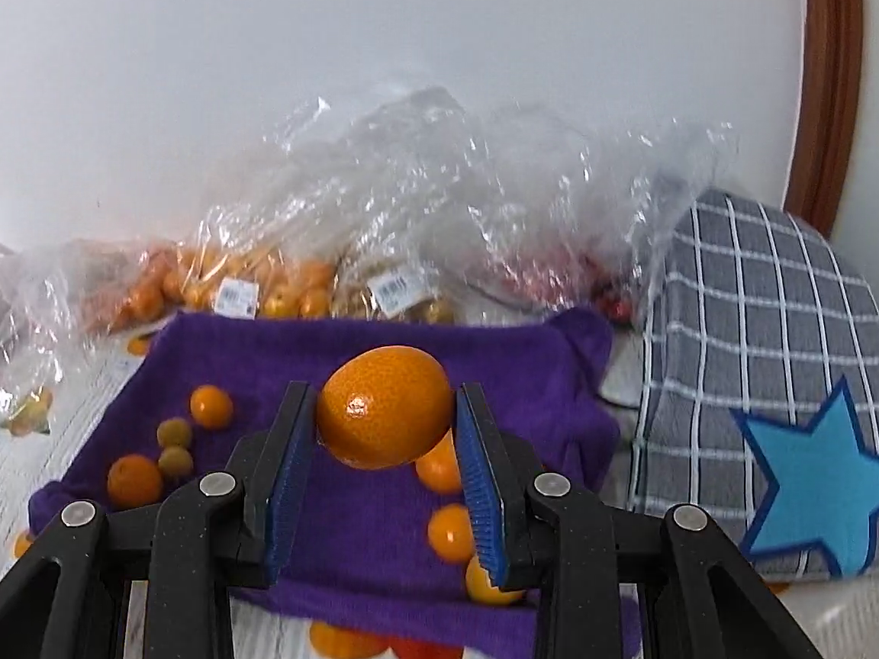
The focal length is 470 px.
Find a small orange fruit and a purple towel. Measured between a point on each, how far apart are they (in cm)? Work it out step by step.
Small orange fruit: pixel (385, 409), depth ≈ 10.7 cm
Purple towel: pixel (365, 567), depth ≈ 23.0 cm
Gap in the image plane ≈ 13.5 cm
Depth gap = 23.0 - 10.7 = 12.3 cm
Total distance = sqrt(gap in the image plane^2 + depth gap^2) = sqrt(13.5^2 + 12.3^2) = 18.3 cm
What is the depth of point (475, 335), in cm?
33.7
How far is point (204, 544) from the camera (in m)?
0.064
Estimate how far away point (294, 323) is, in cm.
37.6
